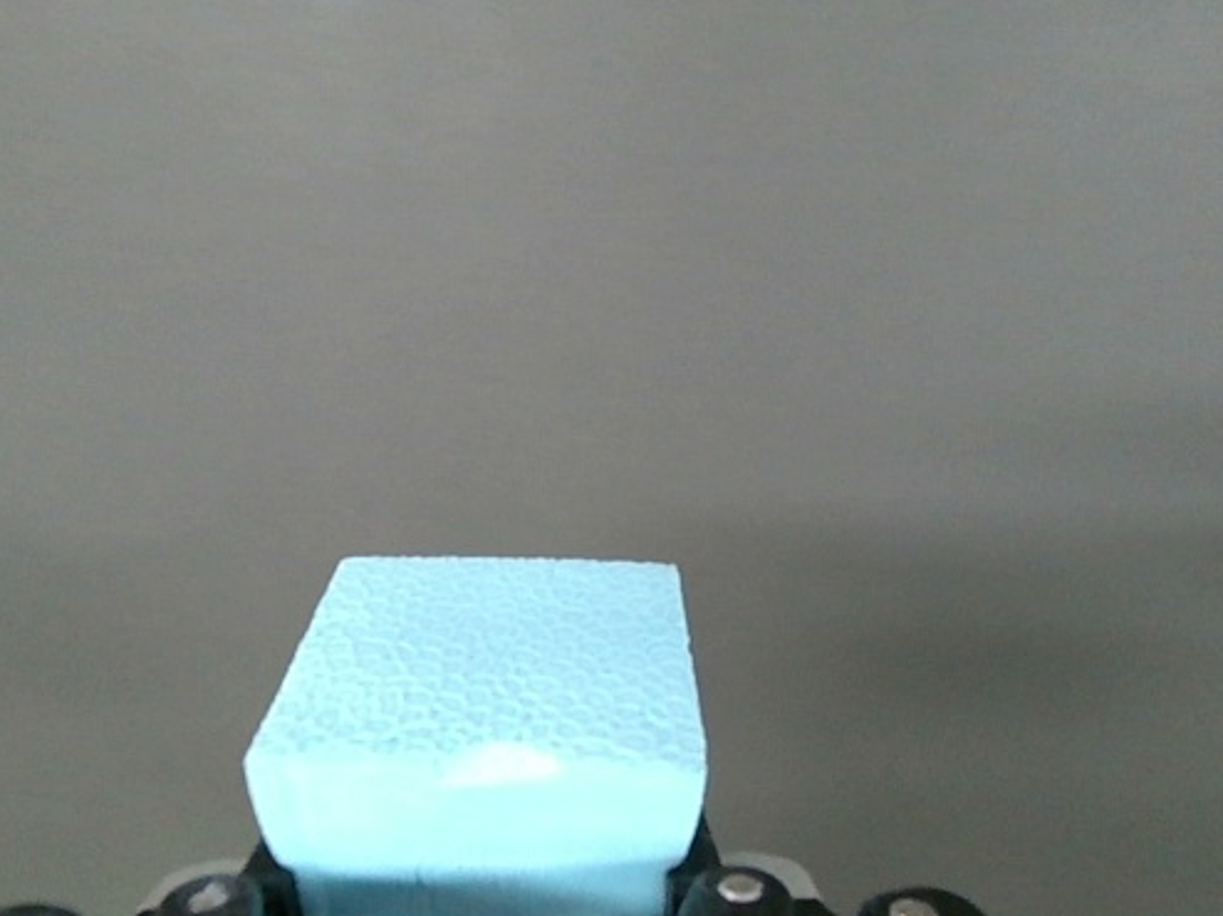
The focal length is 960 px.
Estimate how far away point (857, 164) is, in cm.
49.0
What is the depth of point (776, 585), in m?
0.55
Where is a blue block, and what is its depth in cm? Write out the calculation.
Pixel: (479, 756)
Opposite edges: (256, 814), (699, 814)
Apparent span = 699 - 256 = 443 px
Real span ≈ 5.4 cm
Depth = focal length · real span / apparent span = 960 · 5.4 / 443 = 11.7 cm
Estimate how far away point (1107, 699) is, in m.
0.56
